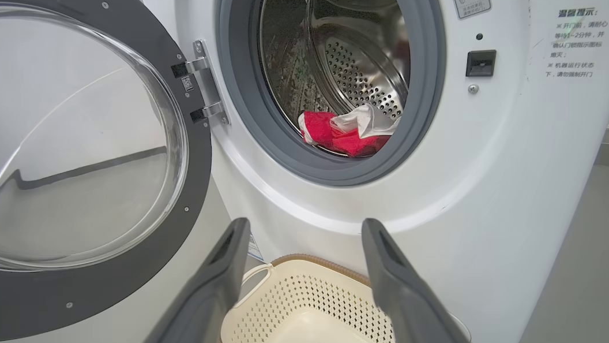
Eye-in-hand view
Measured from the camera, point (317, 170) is 45.6 centimeters away.
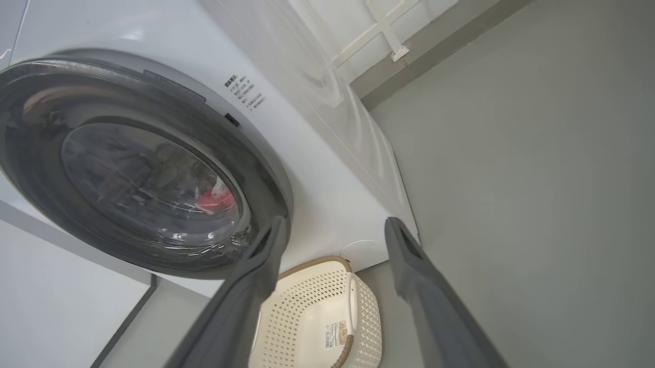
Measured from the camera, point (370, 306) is 50.6 centimeters away.
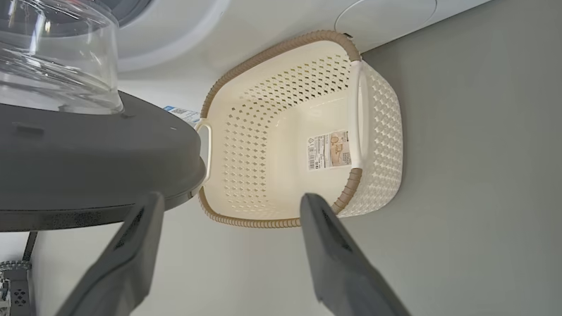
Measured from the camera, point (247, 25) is 43.3 centimeters away.
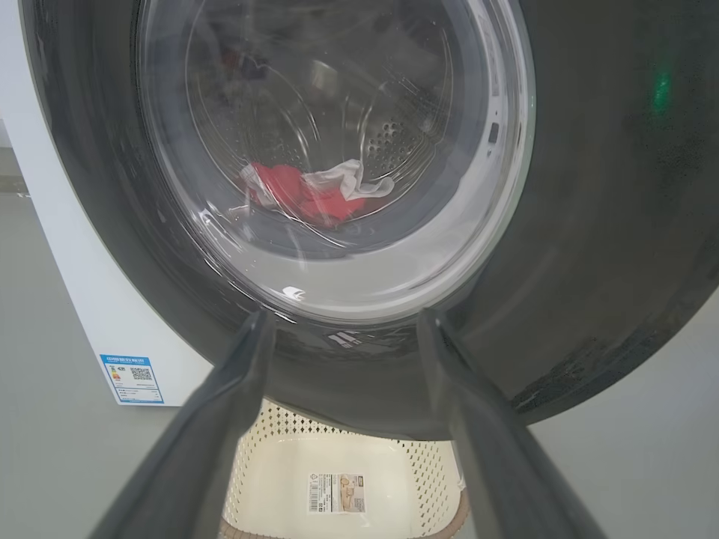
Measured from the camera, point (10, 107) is 30.4 centimeters away.
